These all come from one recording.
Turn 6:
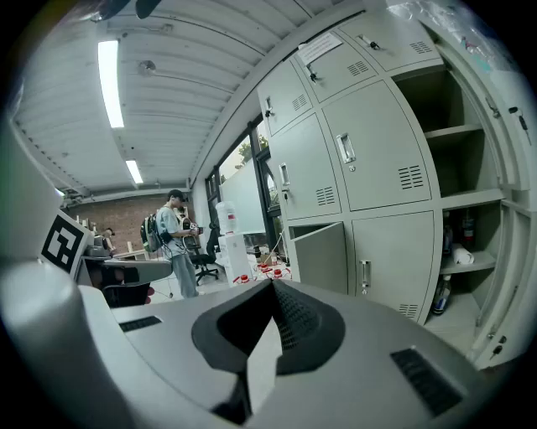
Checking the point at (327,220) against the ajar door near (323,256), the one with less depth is the ajar door near (323,256).
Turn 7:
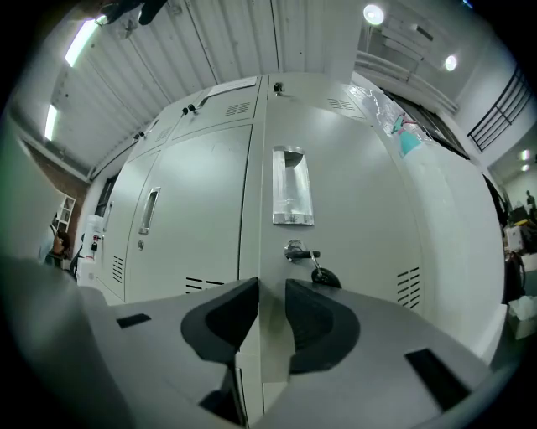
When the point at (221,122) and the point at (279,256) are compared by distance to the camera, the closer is the point at (279,256).
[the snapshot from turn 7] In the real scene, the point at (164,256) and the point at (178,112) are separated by fifty-nine centimetres, point to point.
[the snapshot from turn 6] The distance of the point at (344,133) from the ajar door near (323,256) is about forty-three centimetres.
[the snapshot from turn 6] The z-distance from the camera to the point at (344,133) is thirty-six centimetres.
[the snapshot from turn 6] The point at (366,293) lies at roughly thirty-seven centimetres from the camera.
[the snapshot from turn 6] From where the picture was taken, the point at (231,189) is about two hundred seventy-three centimetres away.
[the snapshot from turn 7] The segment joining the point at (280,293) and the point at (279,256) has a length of five centimetres.
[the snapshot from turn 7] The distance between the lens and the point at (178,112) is thirty-seven centimetres.
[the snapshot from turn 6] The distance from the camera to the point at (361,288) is thirty-eight centimetres.
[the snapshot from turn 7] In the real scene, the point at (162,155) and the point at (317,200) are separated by forty-two centimetres, point to point.
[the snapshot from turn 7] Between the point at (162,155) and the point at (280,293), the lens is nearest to the point at (280,293).
